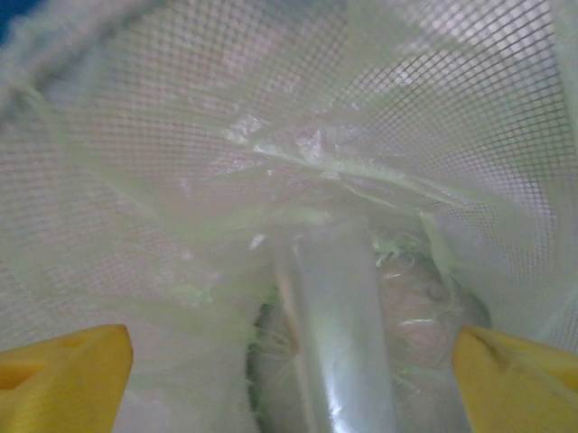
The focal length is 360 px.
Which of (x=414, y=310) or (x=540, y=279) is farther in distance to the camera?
(x=414, y=310)

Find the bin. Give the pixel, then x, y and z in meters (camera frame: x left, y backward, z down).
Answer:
[433, 91], at (-0.058, -0.140, -0.050)

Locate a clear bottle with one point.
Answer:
(334, 316)

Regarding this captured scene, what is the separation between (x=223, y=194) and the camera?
0.572 ft

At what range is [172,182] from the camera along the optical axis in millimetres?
148

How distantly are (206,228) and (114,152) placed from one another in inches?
2.66

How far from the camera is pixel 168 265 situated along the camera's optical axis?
0.582 feet

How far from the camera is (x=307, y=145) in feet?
0.56

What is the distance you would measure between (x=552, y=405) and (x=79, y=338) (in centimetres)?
9.6

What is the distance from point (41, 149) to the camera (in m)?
0.11

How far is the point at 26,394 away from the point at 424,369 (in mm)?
297

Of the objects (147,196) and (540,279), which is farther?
(540,279)

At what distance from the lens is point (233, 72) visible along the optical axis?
0.13 m

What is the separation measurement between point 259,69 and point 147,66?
1.55 inches

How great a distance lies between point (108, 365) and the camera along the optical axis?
0.08 m

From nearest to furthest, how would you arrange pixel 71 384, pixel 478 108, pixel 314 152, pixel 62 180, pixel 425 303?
pixel 71 384, pixel 62 180, pixel 478 108, pixel 314 152, pixel 425 303

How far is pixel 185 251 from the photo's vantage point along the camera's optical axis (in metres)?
0.18

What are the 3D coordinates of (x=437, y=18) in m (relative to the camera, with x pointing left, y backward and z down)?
(-0.049, -0.114, -0.064)

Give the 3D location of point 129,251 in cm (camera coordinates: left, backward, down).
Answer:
(6.6, -14.9, 1.5)
